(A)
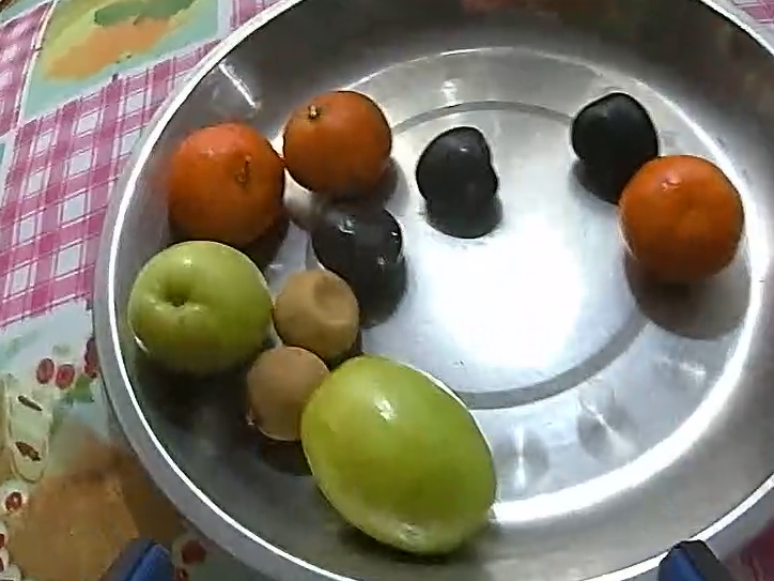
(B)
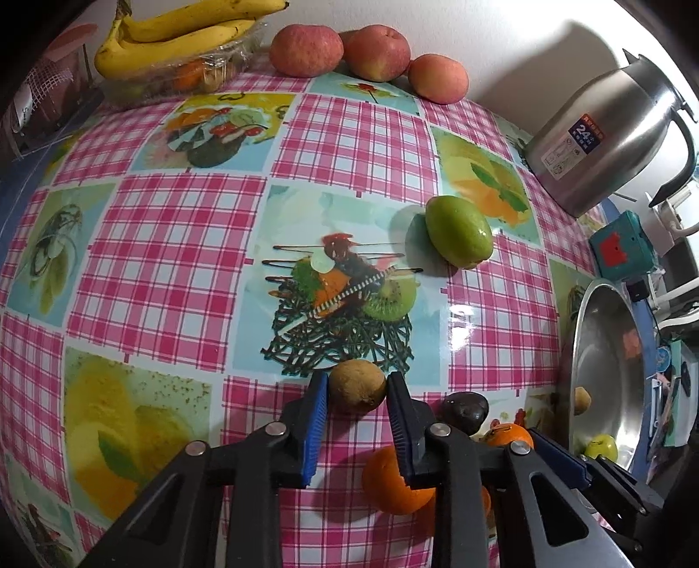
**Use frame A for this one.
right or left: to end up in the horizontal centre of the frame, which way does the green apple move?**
Right

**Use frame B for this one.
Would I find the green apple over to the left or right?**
Right

